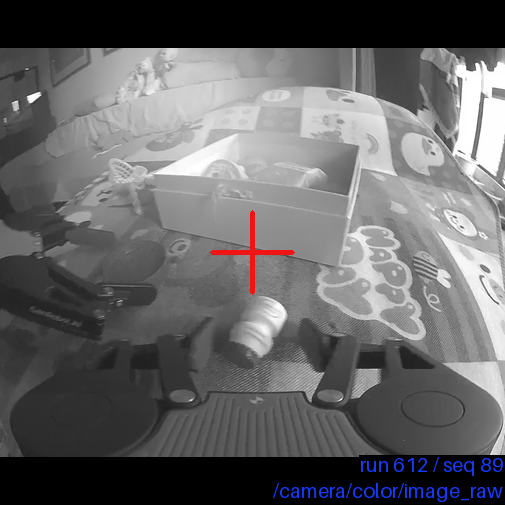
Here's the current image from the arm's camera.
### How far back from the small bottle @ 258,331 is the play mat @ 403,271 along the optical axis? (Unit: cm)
7.8 cm more distance.

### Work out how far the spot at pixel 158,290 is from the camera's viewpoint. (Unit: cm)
20.6 cm or so.

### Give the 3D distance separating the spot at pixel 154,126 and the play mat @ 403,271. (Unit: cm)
Around 158.6 cm.

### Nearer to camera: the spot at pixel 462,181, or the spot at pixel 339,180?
The spot at pixel 339,180 is in front.

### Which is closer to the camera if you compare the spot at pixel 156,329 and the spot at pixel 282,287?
I'd say the spot at pixel 156,329.

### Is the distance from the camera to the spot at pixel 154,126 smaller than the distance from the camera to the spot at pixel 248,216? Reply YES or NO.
NO.

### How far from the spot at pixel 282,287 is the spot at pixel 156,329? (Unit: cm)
About 10.5 cm.

